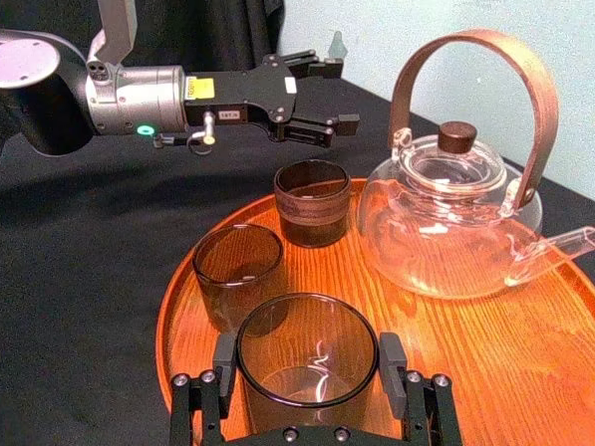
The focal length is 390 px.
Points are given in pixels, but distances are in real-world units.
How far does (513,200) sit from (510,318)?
0.094m

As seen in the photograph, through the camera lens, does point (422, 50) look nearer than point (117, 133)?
Yes

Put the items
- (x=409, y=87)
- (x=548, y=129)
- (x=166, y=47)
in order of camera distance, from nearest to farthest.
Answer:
(x=548, y=129), (x=409, y=87), (x=166, y=47)

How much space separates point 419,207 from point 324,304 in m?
0.135

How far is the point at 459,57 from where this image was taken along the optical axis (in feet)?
1.708

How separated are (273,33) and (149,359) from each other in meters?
0.883

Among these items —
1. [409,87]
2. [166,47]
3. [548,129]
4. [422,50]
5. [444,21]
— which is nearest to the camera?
[548,129]

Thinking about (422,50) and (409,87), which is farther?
(409,87)

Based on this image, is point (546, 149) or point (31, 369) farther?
point (31, 369)

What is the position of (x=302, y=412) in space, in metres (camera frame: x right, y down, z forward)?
(0.002, 0.077, 0.158)

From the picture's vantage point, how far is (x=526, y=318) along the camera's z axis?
0.962 feet

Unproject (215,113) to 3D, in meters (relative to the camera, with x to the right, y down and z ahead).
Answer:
(-0.072, -0.095, 0.344)

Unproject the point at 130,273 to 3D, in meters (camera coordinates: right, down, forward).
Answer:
(-0.158, 0.047, 0.367)

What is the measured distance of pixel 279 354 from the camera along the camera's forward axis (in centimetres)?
20.5

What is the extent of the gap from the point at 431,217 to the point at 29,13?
0.941 meters

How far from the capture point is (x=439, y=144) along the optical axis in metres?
0.297

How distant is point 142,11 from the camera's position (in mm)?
813

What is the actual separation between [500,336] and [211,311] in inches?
8.35

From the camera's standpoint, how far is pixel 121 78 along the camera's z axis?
1.064 ft

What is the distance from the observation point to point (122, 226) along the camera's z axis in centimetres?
42.9

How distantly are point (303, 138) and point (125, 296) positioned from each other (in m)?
0.210

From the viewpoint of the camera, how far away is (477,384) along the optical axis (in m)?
0.254

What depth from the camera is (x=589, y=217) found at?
39.0cm
